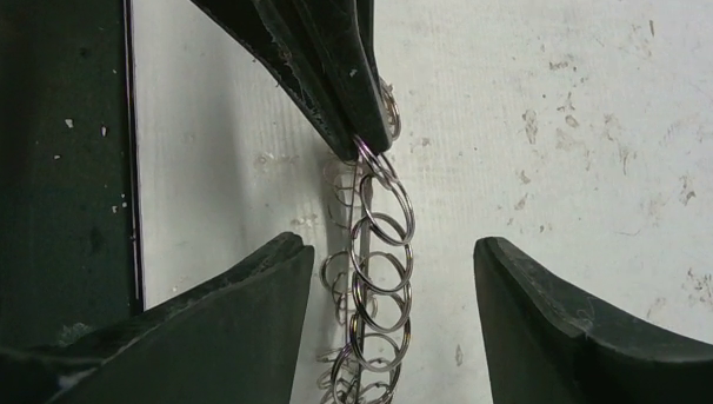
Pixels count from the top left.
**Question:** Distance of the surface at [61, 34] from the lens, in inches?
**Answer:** Looks like 9.9 in.

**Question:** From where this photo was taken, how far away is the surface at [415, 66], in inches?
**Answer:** Roughly 11.8 in.

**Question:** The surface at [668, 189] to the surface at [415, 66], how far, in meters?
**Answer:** Roughly 0.201 m.

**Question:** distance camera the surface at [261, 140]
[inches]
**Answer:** It's roughly 10.7 in from the lens.

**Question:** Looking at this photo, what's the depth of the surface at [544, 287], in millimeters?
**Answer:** The camera is 98 mm from the surface at [544, 287].

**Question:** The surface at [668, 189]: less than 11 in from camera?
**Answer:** no

